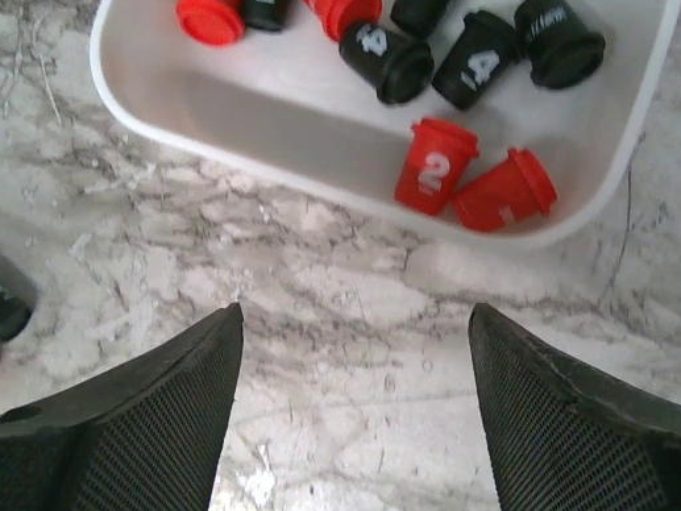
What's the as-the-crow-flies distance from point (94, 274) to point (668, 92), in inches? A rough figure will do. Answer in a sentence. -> As the crow flies, point (94, 274) to point (668, 92) is 13 in.
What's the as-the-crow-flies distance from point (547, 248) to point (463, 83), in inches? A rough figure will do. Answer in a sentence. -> As the crow flies, point (547, 248) to point (463, 83) is 4 in.
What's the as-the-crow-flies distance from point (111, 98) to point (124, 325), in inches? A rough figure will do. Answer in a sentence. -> As the crow flies, point (111, 98) to point (124, 325) is 5 in.
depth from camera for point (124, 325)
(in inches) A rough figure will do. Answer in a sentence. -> Point (124, 325) is at a depth of 12 in.
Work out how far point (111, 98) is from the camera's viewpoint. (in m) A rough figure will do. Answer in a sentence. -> Point (111, 98) appears at a camera distance of 0.24 m.
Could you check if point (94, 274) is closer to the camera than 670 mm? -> yes
